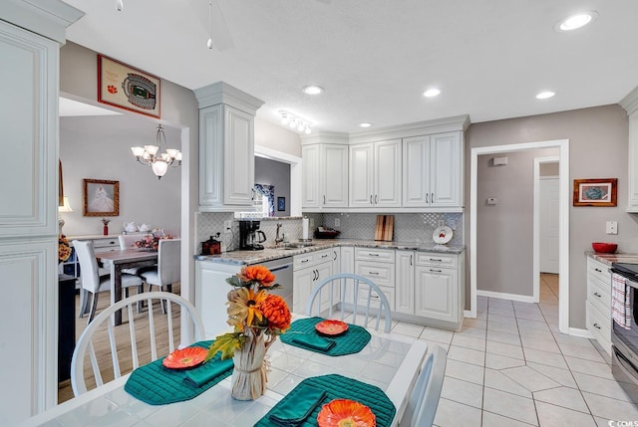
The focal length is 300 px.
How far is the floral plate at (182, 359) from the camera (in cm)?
116.5
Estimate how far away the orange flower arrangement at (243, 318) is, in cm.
91.6
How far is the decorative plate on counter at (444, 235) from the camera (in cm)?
386.7
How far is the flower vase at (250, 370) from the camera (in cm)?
95.8
